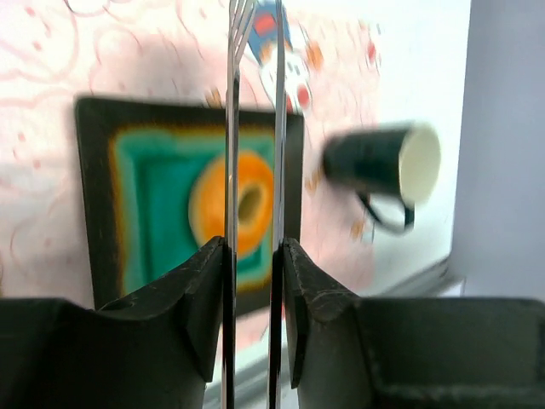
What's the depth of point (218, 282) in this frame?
Roughly 11.9 centimetres from the viewpoint.

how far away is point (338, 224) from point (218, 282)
~33.8 centimetres

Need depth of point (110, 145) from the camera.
Estimated at 24.3 centimetres.

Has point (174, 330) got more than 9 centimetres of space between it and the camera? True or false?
false

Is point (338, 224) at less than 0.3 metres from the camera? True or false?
false

